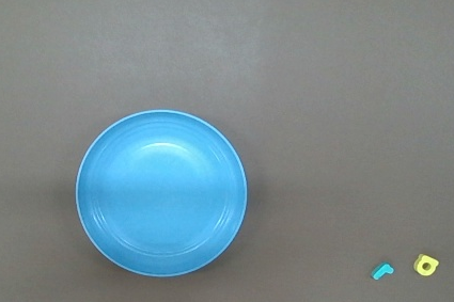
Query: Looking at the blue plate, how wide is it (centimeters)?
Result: Approx. 19.6 centimetres
